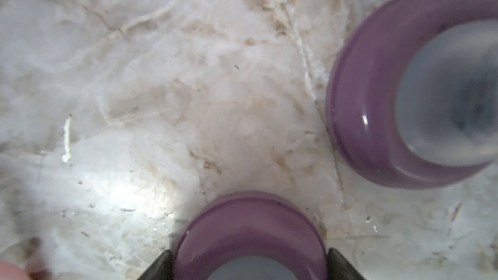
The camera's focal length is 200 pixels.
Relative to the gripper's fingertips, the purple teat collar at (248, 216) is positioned 0.002 metres left, 0.030 metres up and 0.004 metres back.
